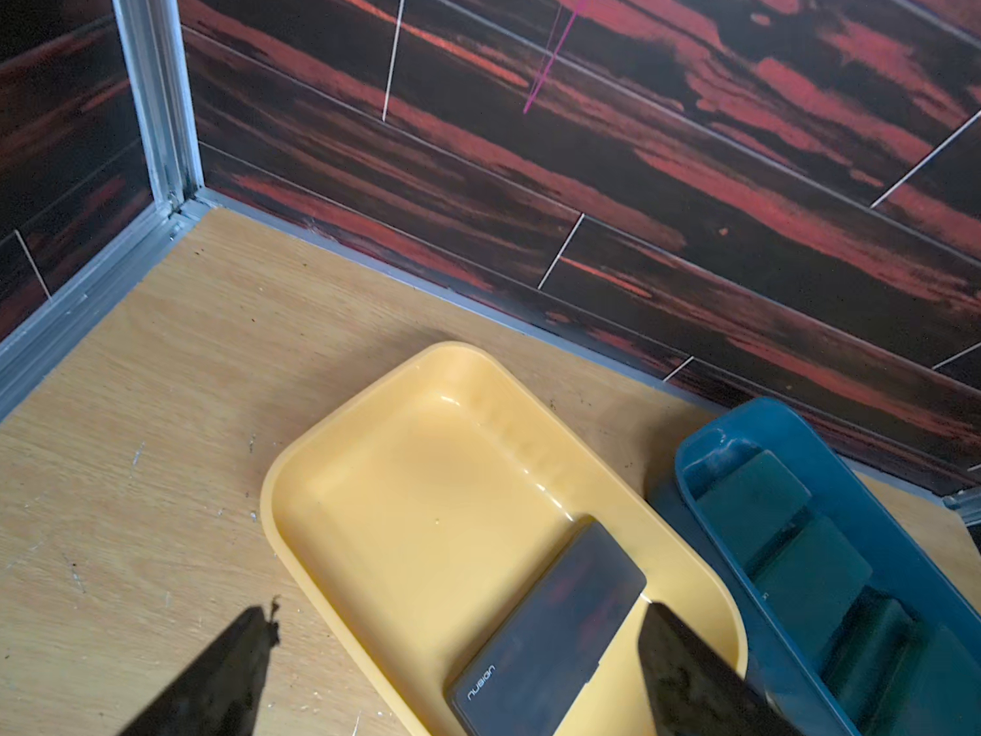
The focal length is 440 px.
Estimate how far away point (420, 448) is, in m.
0.424
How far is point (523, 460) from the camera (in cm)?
43.7
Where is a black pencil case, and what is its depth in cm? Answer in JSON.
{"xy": [548, 648], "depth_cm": 34.3}
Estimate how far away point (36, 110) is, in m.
0.353
